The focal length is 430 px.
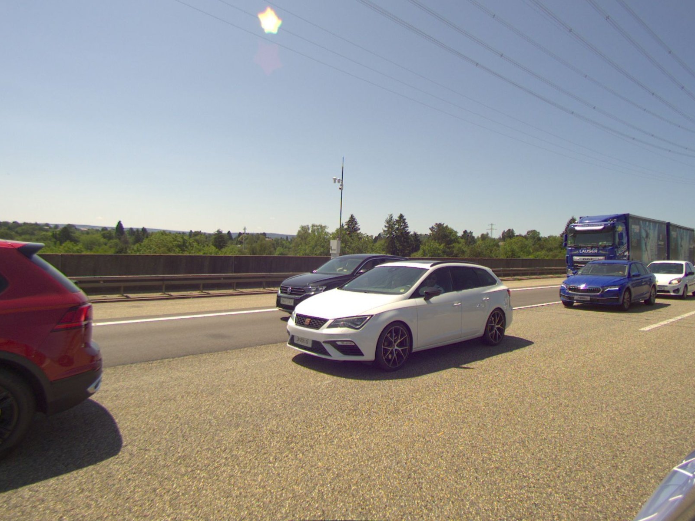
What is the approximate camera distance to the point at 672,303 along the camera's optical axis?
48.2 ft

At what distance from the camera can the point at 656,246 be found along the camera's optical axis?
26.8 m

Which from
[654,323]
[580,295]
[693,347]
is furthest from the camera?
[580,295]

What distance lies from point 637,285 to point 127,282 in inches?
624

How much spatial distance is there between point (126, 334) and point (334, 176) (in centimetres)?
1417

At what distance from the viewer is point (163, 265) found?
51.4ft

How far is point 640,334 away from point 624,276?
5.16m

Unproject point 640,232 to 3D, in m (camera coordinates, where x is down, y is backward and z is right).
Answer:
(-1.56, -24.65, 16.56)

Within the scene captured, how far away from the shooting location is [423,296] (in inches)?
245

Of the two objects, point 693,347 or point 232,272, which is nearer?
point 693,347

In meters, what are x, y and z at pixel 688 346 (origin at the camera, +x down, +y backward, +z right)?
(1.41, -7.48, 5.81)

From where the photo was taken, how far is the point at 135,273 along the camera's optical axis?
15.1 m

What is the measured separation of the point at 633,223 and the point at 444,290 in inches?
877

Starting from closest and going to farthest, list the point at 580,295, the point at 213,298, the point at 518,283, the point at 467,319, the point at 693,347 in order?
the point at 467,319, the point at 693,347, the point at 580,295, the point at 213,298, the point at 518,283

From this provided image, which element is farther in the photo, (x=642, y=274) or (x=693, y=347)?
(x=642, y=274)

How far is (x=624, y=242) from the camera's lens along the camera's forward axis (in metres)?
22.4

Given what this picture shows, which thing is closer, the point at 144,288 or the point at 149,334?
the point at 149,334

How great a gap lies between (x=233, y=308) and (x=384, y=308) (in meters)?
7.28

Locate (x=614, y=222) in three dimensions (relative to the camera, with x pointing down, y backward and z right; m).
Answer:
(-1.92, -22.67, 13.88)

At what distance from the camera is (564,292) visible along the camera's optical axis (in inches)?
538

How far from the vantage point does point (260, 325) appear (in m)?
8.97

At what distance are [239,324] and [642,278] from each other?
39.6 ft

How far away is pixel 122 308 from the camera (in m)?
11.8
